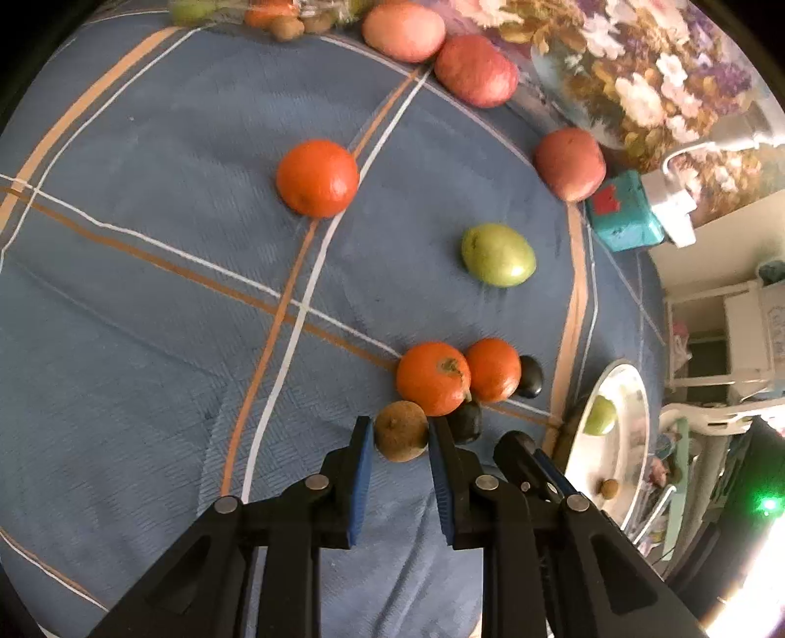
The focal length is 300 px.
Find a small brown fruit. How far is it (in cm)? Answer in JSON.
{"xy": [401, 431], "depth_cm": 12.0}
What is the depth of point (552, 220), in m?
0.231
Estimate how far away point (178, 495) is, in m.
0.097
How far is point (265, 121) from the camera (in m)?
0.125
